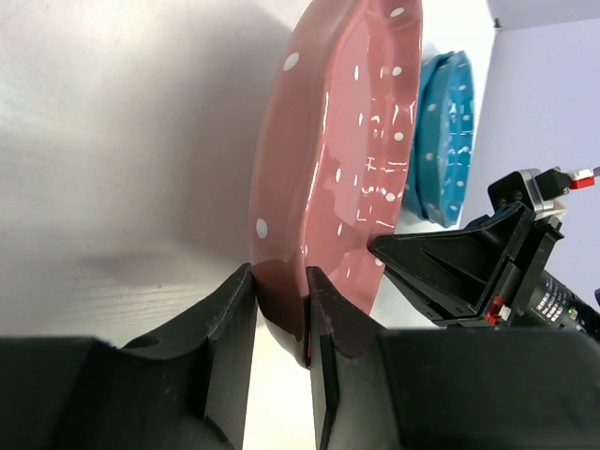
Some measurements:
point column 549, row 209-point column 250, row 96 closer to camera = point column 250, row 96
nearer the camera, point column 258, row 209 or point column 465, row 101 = point column 258, row 209
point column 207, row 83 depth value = 19 cm
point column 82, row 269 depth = 15 cm
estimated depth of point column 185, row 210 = 19 cm
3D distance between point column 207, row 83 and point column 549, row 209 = 28 cm
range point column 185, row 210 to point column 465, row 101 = 40 cm
